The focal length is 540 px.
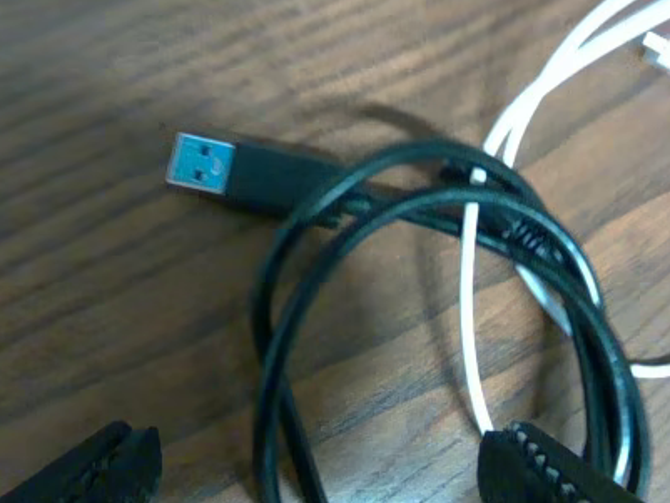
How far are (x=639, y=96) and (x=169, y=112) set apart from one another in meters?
0.134

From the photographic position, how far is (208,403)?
118mm

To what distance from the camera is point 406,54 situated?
14.4 centimetres

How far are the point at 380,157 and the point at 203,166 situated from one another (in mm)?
41

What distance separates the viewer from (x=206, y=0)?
0.132 metres

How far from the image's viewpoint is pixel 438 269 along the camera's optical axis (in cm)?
13.7

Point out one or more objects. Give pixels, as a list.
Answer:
- black cable (284, 179)

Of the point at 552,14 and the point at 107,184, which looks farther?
the point at 552,14

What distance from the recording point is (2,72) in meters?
0.118

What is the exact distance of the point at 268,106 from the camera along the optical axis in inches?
5.20

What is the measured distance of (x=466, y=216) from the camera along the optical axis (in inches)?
5.26

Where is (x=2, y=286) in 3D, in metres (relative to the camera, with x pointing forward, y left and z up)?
(0.111, 0.070, -0.007)

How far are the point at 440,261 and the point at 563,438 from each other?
0.056 meters

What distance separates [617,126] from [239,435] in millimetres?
134

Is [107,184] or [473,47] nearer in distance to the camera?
[107,184]

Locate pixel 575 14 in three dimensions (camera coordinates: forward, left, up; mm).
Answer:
(161, -70, 69)

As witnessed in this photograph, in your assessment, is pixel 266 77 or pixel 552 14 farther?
pixel 552 14

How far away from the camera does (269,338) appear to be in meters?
0.122
